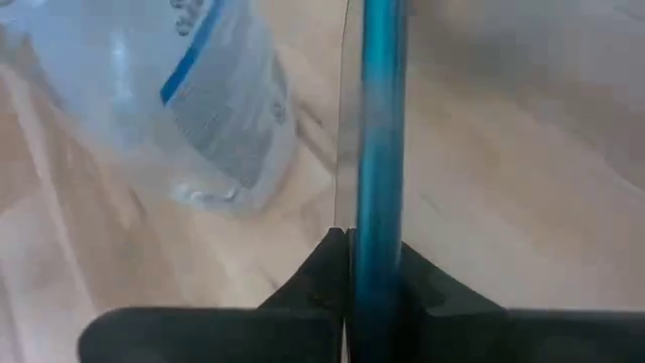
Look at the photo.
How much distance lies between point column 582, row 75 and point column 480, row 66, point to point? (Unit: mm)
62 millimetres
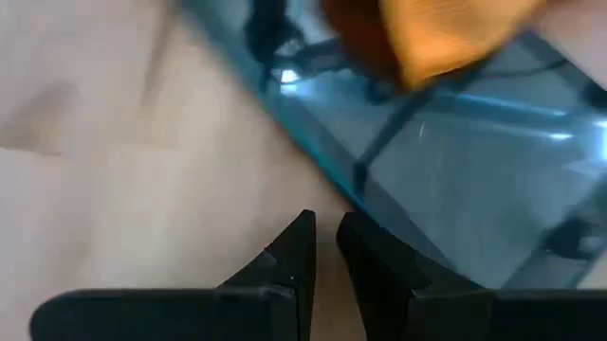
How much distance lies between point column 326, row 80 and point column 317, row 283, point to point? (Unit: mm)
82 millimetres
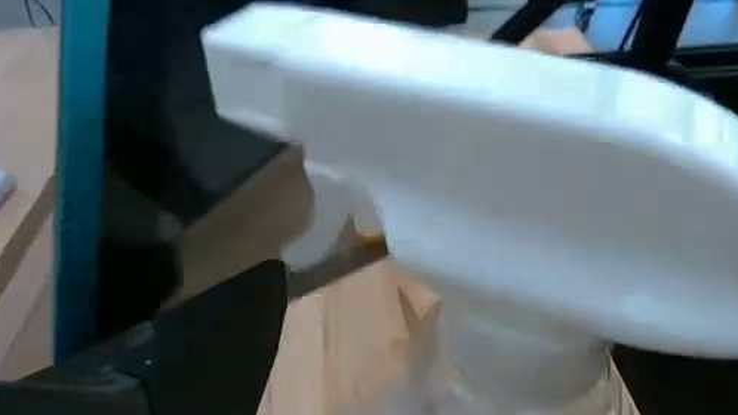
How much distance lies between point column 79, row 197 and point column 200, row 346, point to point? (Unit: mm)
42 millimetres
